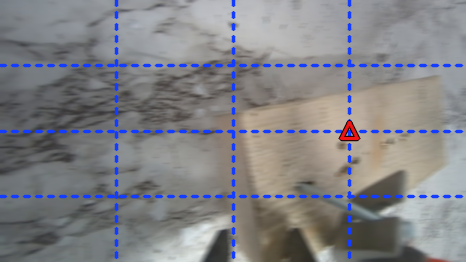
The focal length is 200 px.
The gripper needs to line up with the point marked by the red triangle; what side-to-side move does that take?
That's 5.5cm to the right.

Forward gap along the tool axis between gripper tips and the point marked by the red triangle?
Looks like 3.7cm.

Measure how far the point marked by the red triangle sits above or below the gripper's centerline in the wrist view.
Target offset 3.5cm up.

